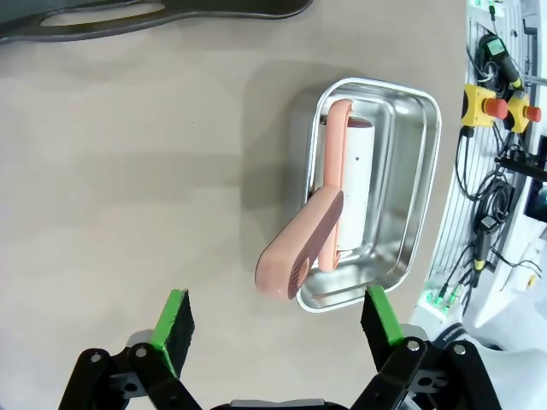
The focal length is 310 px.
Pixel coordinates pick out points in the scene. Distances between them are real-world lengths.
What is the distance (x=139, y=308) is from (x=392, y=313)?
0.214 m

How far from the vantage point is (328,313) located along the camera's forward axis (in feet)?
1.112

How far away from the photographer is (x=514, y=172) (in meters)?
0.660

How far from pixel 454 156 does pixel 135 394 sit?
0.391 meters

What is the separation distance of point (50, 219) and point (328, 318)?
30.0cm

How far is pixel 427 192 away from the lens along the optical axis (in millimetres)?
249

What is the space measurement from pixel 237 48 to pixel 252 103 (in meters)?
0.043

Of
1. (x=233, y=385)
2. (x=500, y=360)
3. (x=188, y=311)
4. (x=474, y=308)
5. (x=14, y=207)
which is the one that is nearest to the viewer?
(x=188, y=311)

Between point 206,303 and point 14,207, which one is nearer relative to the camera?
point 14,207

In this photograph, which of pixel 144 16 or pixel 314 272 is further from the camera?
pixel 314 272

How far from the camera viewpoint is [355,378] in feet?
1.414

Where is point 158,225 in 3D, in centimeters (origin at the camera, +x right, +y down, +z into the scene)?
(-8.7, 1.2, 22.6)

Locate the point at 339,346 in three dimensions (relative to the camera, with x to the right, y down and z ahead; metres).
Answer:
(0.088, 0.179, 0.375)

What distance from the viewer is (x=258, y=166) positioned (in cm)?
24.2

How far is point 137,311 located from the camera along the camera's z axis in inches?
9.58

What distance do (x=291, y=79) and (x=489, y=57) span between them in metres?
0.541

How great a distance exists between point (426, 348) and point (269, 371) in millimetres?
294

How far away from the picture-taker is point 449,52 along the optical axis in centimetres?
27.8

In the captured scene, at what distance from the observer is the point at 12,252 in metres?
0.181

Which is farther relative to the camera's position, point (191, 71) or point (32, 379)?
point (32, 379)

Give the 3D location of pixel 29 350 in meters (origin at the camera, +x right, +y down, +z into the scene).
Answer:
(-0.235, 0.136, 0.210)

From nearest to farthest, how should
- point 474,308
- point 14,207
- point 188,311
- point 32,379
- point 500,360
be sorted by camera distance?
point 188,311
point 14,207
point 32,379
point 500,360
point 474,308

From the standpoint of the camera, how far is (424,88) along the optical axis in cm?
28.1
